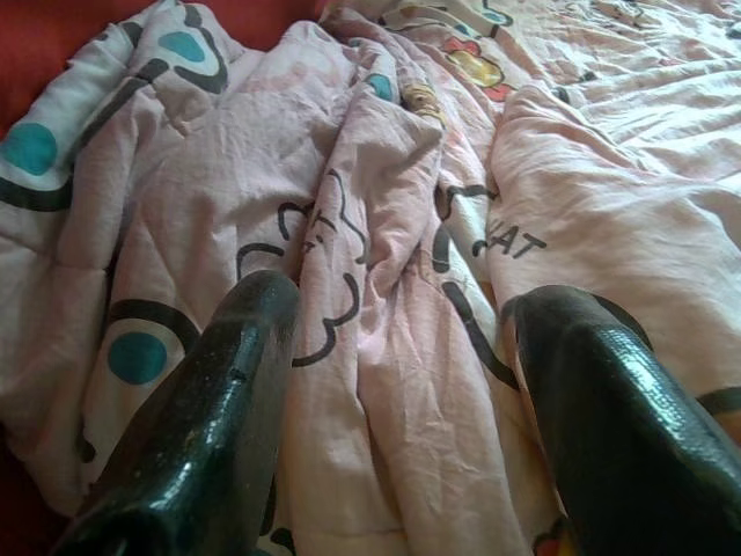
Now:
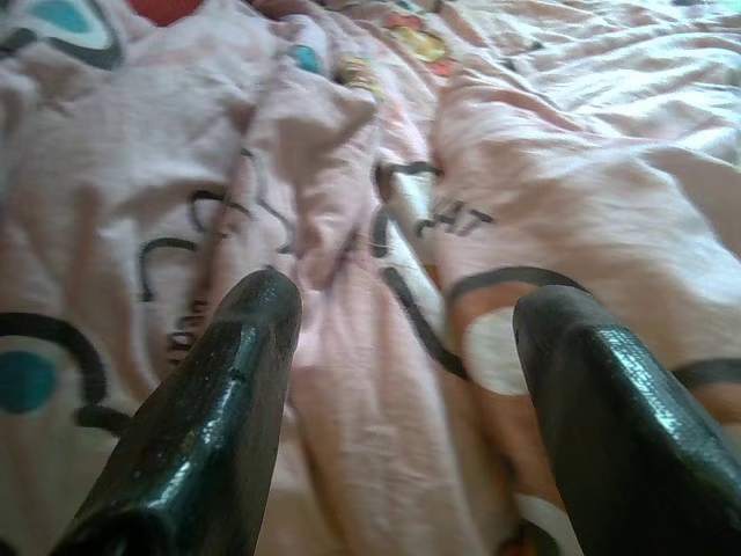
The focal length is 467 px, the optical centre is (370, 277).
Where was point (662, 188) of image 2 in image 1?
[708, 228]
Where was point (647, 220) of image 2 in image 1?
[692, 257]
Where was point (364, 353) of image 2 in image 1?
[425, 357]
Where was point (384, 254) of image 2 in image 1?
[447, 270]
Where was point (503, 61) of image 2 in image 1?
[557, 91]
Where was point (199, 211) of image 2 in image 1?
[286, 221]
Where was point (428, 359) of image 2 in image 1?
[483, 367]
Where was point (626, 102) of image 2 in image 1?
[676, 137]
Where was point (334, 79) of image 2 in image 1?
[403, 104]
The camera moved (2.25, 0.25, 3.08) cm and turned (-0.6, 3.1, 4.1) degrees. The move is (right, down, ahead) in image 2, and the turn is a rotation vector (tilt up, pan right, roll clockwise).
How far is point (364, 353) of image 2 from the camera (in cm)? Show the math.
Match in image 1: (425, 357)
Lens distortion: small
Corrected for the turn = (425, 357) rotated by (0.6, -3.1, -4.1) degrees = (405, 348)
Disparity in x = 405 − 364 = 41 px
Pixels from centre = 405 − 370 = 35 px
Depth = (focal length × move right − pixels from centre × move ahead) / disparity = (467 × 2.25 − 35 × 3.08) / 41 = (1050.75 − 107.8) / 41 = 942.95 / 41 = 23.0 cm
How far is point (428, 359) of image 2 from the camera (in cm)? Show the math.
Match in image 1: (483, 367)
Lens distortion: small
Corrected for the turn = (483, 367) rotated by (0.6, -3.1, -4.1) degrees = (462, 354)
Disparity in x = 462 − 428 = 34 px
Pixels from centre = 462 − 370 = 92 px
Depth = (focal length × move right − pixels from centre × move ahead) / disparity = (467 × 2.25 − 92 × 3.08) / 34 = (1050.75 − 283.36) / 34 = 767.39 / 34 = 22.6 cm
